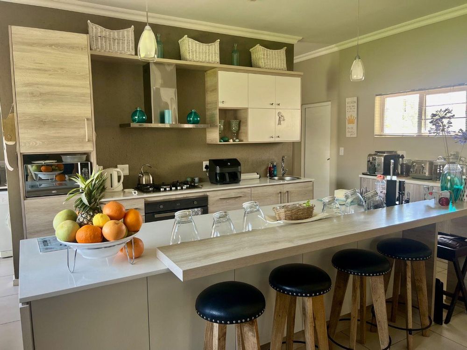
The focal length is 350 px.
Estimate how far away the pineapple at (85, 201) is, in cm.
160.5
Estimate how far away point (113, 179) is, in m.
3.652
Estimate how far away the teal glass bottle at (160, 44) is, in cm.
385.0
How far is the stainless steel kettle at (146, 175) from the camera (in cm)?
398.0
